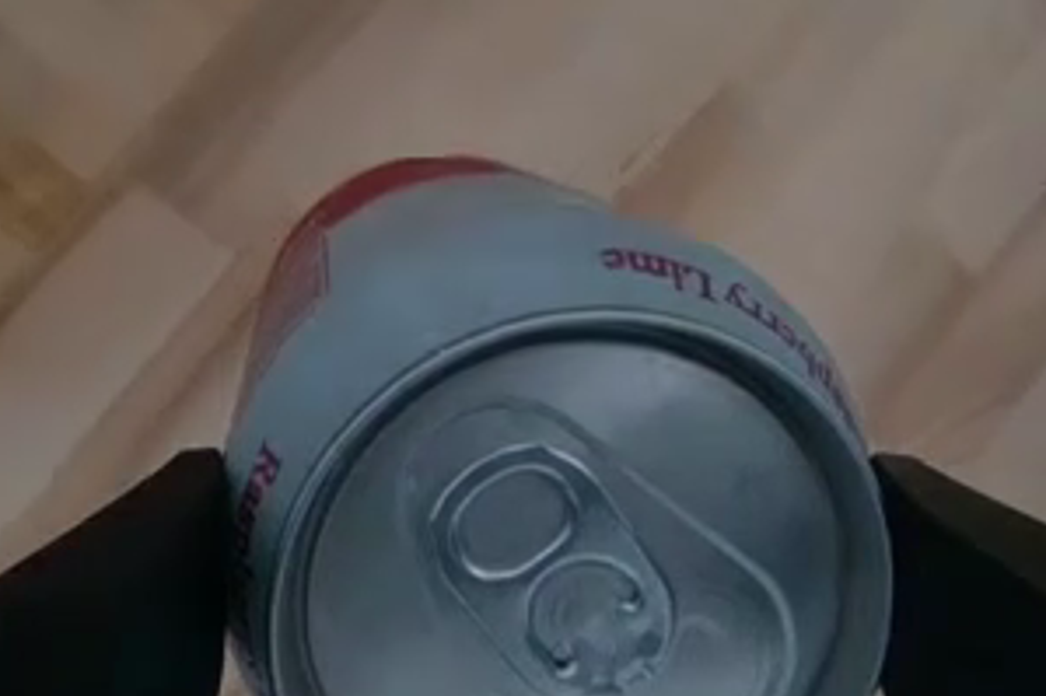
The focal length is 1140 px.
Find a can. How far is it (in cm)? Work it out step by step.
Location: (564, 533)
Opposite edges: (233, 469), (888, 620)
Span in pixels = sqrt((888 - 233)^2 + (620 - 469)^2) = 672 px
True span ≈ 5.7 cm
Distance = focal length * true span / span in pixels = 1140 * 5.7 / 672 = 9.7 cm
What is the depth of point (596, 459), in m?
0.092
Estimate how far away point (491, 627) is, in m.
0.093
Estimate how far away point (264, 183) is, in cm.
37.5
